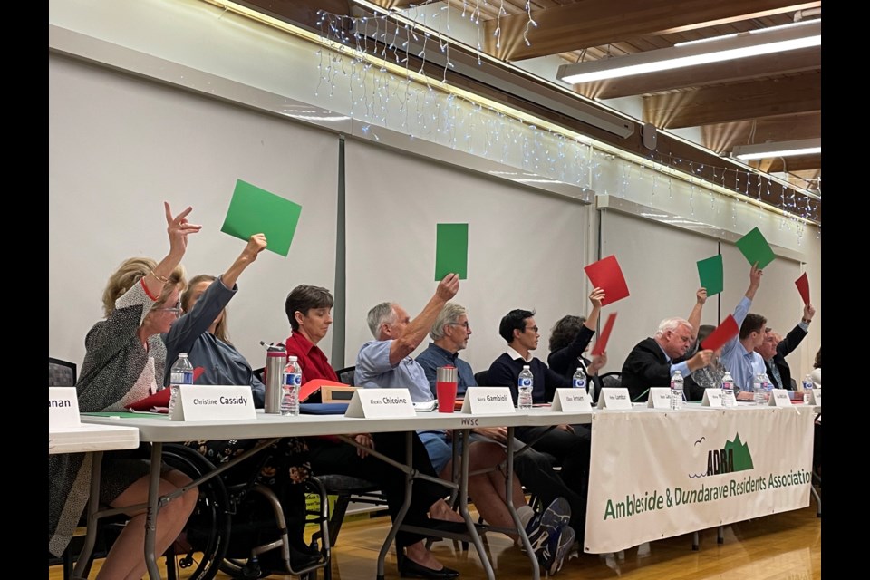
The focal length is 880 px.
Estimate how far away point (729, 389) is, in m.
4.391
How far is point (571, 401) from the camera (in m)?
3.322
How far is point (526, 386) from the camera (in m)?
3.506
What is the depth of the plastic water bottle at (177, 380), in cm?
233.0
